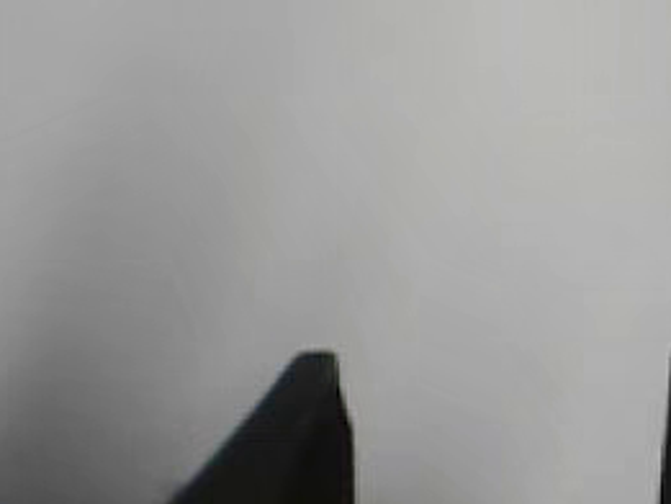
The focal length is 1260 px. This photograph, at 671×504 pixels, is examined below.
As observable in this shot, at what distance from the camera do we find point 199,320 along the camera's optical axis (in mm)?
305

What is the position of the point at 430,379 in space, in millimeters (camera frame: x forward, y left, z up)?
(291, -22, -29)

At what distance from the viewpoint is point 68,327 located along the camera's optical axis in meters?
0.311

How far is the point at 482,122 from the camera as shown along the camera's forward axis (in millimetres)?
298

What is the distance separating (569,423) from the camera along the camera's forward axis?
283 mm

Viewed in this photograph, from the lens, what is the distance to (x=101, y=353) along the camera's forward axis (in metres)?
0.308

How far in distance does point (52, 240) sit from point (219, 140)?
46mm

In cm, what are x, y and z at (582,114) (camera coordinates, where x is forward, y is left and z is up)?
(29.3, -5.8, 3.2)

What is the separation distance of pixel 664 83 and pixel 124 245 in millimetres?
134

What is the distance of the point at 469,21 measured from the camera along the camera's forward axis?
0.993 ft

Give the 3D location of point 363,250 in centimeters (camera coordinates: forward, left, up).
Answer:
(29.9, -0.7, 0.0)

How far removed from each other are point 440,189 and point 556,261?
0.032 metres

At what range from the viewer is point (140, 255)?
31.1cm

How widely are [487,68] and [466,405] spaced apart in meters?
0.080

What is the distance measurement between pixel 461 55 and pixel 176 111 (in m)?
0.071

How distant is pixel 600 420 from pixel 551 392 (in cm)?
1.3

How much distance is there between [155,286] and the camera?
30.8 centimetres

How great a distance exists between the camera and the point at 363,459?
0.291 meters
